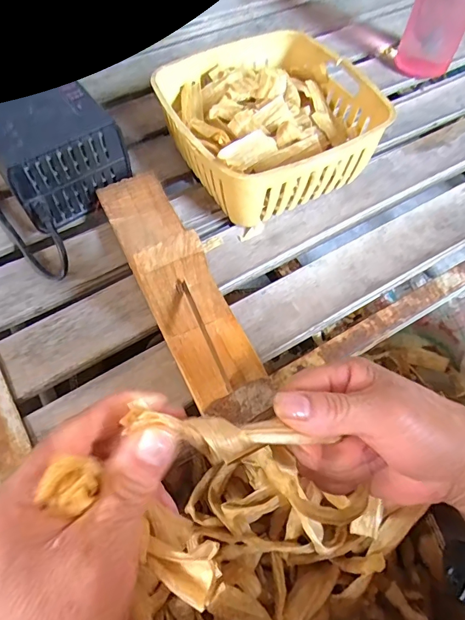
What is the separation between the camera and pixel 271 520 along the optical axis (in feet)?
1.360

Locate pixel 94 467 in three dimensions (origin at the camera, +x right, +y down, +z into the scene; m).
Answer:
(-0.056, 0.064, 0.173)

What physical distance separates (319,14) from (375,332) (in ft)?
1.631

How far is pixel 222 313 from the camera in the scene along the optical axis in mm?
353

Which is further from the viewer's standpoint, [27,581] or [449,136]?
[449,136]

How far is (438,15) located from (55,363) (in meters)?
0.548

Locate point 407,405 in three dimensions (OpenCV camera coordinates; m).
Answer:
(0.086, 0.047, 0.210)

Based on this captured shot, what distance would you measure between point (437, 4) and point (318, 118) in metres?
0.211

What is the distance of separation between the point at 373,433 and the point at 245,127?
30.4cm

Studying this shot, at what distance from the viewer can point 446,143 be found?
1.583 ft

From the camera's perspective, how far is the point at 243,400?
1.021ft

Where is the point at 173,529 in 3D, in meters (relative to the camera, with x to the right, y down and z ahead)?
(-0.027, 0.099, 0.193)

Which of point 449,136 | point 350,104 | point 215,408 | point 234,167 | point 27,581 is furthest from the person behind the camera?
point 449,136

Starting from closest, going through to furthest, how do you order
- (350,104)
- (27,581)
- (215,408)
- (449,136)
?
(27,581) → (215,408) → (350,104) → (449,136)

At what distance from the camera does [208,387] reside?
0.329 meters

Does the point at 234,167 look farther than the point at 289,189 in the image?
No

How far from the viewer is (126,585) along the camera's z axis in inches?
6.43

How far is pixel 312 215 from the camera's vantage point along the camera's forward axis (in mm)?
428

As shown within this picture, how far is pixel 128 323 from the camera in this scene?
374 mm

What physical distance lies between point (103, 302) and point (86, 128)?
0.488ft

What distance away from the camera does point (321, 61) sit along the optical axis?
17.40 inches

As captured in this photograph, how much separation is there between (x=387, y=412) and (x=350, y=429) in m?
0.020

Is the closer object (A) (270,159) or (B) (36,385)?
(B) (36,385)
